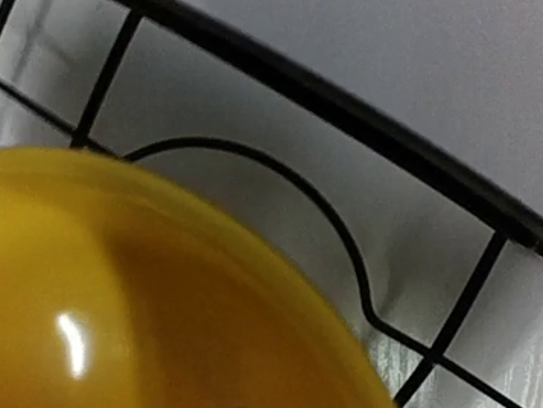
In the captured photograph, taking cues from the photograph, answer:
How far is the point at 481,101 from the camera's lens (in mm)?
114

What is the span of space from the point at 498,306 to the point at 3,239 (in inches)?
4.45

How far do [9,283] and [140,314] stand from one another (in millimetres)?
28

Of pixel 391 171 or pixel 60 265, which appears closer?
pixel 60 265

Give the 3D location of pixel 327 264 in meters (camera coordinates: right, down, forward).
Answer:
(0.014, 0.015, 0.130)

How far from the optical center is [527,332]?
0.120 metres

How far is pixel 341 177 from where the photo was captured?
12.6 cm

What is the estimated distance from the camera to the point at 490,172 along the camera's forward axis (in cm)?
11.7

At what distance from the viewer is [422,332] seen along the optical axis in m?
0.127

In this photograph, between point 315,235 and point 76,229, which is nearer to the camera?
point 76,229

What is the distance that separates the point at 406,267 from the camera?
12.5cm

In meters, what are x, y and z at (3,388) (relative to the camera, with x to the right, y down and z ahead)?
(-0.060, 0.041, 0.101)

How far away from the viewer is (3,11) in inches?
5.49

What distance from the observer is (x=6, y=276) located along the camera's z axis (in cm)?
9.4

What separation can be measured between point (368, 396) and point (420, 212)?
0.229 ft

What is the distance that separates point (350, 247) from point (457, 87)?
47 mm

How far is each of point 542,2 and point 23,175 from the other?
0.115m

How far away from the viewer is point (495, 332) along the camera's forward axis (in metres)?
0.122

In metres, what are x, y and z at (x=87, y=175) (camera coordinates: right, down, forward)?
(-0.025, -0.004, 0.067)

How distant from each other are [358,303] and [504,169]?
49 mm

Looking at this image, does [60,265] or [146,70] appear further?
[146,70]
